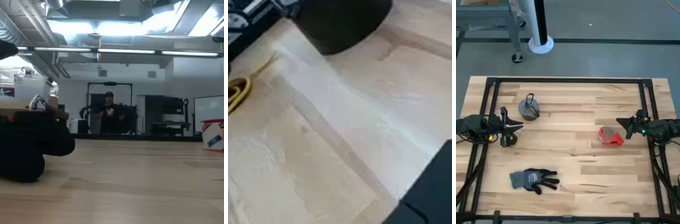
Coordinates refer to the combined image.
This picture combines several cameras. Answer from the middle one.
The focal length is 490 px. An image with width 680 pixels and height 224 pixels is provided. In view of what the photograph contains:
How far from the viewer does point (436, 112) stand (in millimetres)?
360

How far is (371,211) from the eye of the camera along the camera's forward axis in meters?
0.33

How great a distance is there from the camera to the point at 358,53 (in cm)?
50.8

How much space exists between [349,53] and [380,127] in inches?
5.83

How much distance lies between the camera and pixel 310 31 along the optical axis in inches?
20.89

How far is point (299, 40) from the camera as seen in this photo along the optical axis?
63.9 cm

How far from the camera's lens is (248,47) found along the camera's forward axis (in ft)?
2.44

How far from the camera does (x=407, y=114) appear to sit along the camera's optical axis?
0.38m

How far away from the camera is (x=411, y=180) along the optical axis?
0.33m

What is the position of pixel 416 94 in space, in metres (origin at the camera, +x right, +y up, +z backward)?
(0.063, 0.014, -0.393)

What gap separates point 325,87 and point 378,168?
16.3cm

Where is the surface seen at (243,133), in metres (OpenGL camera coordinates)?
(-0.098, -0.022, -0.544)

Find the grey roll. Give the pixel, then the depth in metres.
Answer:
(337, 5), 0.498 metres

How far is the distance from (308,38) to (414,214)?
0.49 metres
